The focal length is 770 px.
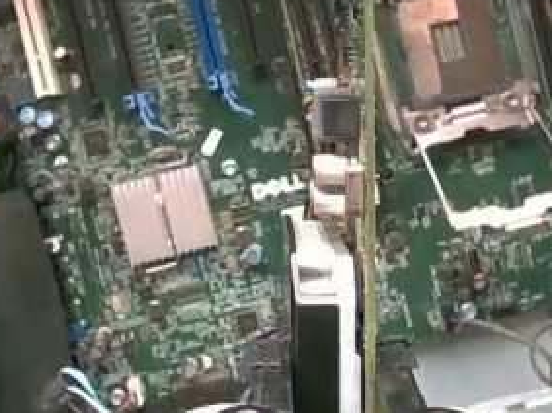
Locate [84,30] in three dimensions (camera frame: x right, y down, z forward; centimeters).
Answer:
(-9.5, -8.8, 37.5)

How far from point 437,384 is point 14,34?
0.28 m

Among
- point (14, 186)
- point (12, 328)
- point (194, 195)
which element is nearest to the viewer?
point (12, 328)

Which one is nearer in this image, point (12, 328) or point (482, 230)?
point (12, 328)

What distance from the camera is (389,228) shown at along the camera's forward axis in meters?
0.39

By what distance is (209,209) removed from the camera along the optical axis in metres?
0.38

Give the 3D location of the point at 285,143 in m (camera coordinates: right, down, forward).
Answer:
(0.005, -0.032, 0.384)

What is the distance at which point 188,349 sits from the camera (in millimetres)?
397

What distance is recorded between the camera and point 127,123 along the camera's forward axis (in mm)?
382

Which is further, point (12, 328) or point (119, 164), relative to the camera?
point (119, 164)

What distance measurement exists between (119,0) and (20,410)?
0.639 feet

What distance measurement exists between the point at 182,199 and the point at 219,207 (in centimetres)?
2.0

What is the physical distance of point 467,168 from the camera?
388 mm

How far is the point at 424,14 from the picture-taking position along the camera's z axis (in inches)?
14.78

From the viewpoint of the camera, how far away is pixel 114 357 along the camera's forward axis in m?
0.40

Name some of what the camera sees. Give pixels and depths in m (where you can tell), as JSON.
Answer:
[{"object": "gpu", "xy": [326, 244]}, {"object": "motherboard", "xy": [172, 213], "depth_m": 0.380}]

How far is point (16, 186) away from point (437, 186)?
195 mm

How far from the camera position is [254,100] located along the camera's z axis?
1.250ft
